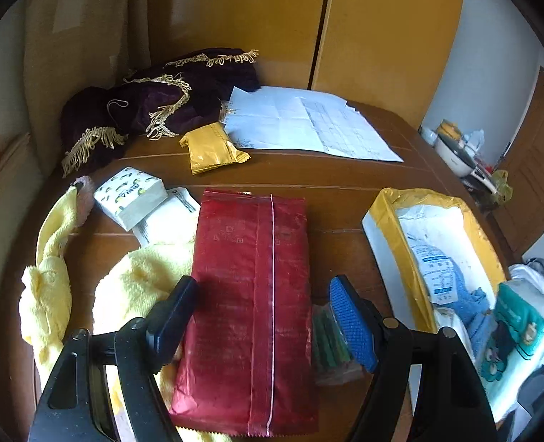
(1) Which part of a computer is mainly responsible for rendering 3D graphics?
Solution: The graphics card (GPU)
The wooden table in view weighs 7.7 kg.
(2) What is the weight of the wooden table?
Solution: 7.7 kg
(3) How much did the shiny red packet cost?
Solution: The photo doesn't show a price, so I can't tell what it cost.
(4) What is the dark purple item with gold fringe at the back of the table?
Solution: It looks like a piece of dark velvety fabric with gold fringed trim.
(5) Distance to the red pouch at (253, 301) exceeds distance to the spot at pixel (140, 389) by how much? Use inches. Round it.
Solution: 3 inches
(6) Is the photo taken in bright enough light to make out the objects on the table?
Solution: Yes, it's well lit
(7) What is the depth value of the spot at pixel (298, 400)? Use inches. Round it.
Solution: 4 inches
